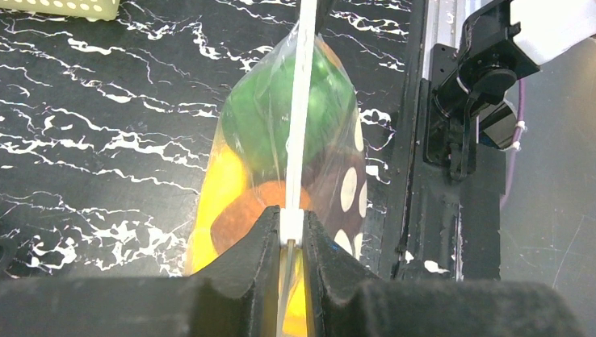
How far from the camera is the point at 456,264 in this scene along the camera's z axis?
40.5cm

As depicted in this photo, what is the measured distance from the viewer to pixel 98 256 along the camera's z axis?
1.124ft

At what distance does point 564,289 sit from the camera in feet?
1.364

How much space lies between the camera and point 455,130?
464 millimetres

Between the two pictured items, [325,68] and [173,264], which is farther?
[173,264]

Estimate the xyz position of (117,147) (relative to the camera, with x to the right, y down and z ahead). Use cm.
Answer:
(-20.1, -2.3, 38.7)

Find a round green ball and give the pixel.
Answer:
[271, 118]

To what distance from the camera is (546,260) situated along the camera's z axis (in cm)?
42.7

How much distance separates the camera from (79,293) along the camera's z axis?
32 mm

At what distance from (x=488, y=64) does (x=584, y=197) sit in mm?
264

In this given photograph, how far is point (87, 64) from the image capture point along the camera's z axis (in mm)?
418

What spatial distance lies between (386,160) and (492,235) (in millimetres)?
159

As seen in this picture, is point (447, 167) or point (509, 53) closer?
point (509, 53)

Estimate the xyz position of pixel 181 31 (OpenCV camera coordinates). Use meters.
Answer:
(-0.154, -0.181, 0.460)

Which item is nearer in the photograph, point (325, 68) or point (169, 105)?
point (325, 68)

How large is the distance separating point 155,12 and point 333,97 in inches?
14.84

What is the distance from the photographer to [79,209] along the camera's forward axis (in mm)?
356

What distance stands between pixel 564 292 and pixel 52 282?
1.750ft
